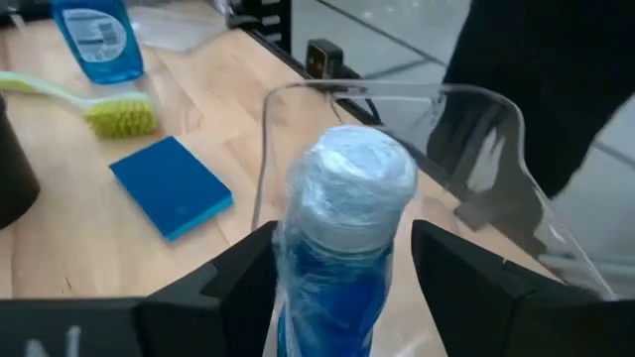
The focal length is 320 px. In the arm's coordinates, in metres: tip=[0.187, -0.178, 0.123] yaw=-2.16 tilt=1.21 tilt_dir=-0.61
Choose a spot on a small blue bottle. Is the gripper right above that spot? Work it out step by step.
Small blue bottle: at (346, 228)
Going straight down, the gripper lands at: (349, 237)
Offset right in the image ≈ -0.004 m
Offset up in the image ≈ -0.012 m, ignoring height (the point only appears above the landing spot because of the viewpoint)
Image right, in the arm's axes = (cos(yaw), sin(yaw)) = (cos(-2.16), sin(-2.16)) = (-0.556, -0.831)
Image up, in the arm's axes = (-sin(yaw), cos(yaw)) = (0.831, -0.556)
Move = offset right × image right + offset up × image up = -0.004 × (-0.556, -0.831) + (-0.012) × (0.831, -0.556) = (-0.008, 0.010) m
Goal = tip + move = (0.187, -0.178) + (-0.008, 0.010) = (0.179, -0.168) m
Length of the move = √((-0.008)² + 0.010²) = 0.013 m
Lined up (within 0.02 m)? 0.013 < 0.02, so yes
